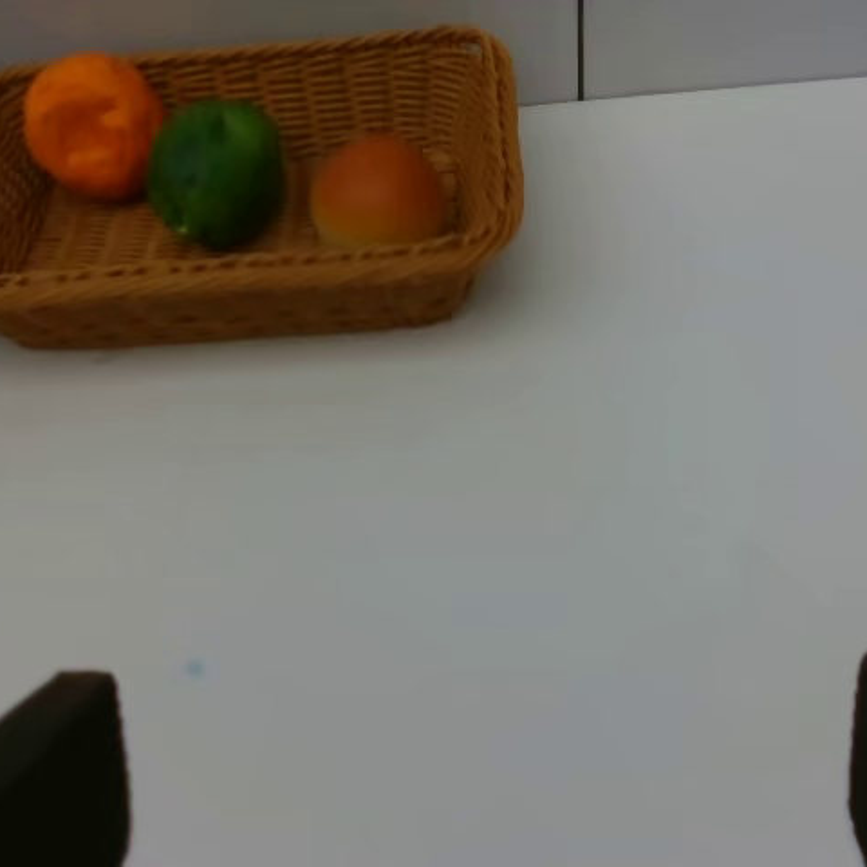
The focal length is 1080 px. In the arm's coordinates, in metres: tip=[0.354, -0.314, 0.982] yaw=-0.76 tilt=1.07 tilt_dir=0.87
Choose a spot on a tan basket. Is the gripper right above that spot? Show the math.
Tan basket: pixel (64, 271)
Where the gripper would land: below the picture
Gap right in the picture: about -0.196 m
Gap up in the picture: about 0.312 m
Picture right, in the arm's axes = (cos(yaw), sin(yaw)) = (cos(-0.76), sin(-0.76)) = (0.725, -0.689)
Picture up, in the arm's axes = (-sin(yaw), cos(yaw)) = (0.689, 0.725)
Move = gap right * picture right + gap up * picture up = -0.196 * (0.725, -0.689) + 0.312 * (0.689, 0.725) = (0.073, 0.361) m
Goal = tip + move = (0.354, -0.314) + (0.073, 0.361) = (0.427, 0.047) m
Distance to move = sqrt(0.073^2 + 0.361^2) = 0.368 m
Lined up (within 0.02 m)? 0.368 >= 0.02, so no
